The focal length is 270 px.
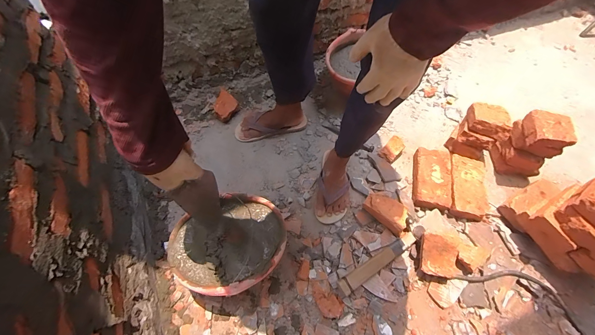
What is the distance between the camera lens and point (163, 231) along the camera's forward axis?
75.4cm

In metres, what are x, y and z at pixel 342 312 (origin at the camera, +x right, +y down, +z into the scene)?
(0.114, 0.366, 0.677)

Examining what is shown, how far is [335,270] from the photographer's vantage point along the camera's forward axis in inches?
28.57

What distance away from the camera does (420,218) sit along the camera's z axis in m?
0.812

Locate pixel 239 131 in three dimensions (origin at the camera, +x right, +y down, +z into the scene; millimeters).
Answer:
(-200, -123, 927)

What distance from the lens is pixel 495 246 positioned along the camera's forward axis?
775 millimetres

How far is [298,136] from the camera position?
93.5 cm

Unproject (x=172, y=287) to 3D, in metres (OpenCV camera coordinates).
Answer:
(-0.320, 0.308, 0.688)

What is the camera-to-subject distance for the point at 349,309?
68.4 centimetres

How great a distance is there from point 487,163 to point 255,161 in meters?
0.801

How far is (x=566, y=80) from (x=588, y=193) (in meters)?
0.856

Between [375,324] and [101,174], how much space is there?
0.765 metres

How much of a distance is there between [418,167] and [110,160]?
35.11 inches

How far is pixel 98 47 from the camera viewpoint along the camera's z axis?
26.0 centimetres

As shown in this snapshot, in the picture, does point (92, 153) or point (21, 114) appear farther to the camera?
point (92, 153)

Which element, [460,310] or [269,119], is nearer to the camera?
[460,310]

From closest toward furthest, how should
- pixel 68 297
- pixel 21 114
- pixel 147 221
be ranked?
1. pixel 68 297
2. pixel 21 114
3. pixel 147 221

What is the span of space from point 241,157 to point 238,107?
20.9 centimetres

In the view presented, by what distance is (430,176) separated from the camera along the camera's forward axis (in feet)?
2.740

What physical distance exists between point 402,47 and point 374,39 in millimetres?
45

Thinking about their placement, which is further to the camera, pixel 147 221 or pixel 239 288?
pixel 147 221

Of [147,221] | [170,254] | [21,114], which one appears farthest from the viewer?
[147,221]

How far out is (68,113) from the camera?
1.974ft
